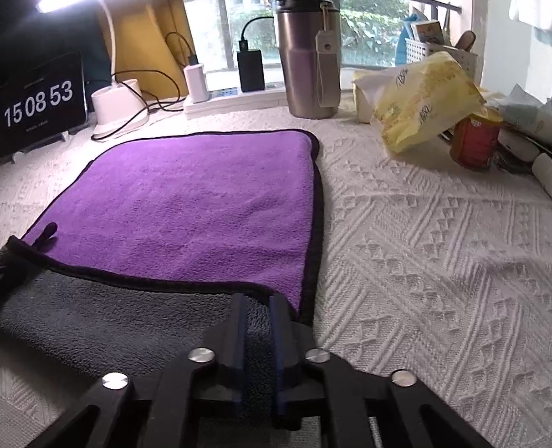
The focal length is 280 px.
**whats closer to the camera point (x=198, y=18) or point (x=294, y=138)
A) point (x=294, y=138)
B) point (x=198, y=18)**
A)

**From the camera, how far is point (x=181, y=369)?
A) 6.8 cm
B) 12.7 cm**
A)

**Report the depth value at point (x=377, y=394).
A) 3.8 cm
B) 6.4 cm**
B)

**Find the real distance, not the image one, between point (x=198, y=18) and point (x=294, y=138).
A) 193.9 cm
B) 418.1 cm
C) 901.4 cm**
A)

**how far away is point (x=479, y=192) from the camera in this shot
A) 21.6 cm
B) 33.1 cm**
A)

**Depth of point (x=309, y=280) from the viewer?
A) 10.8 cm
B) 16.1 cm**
B)

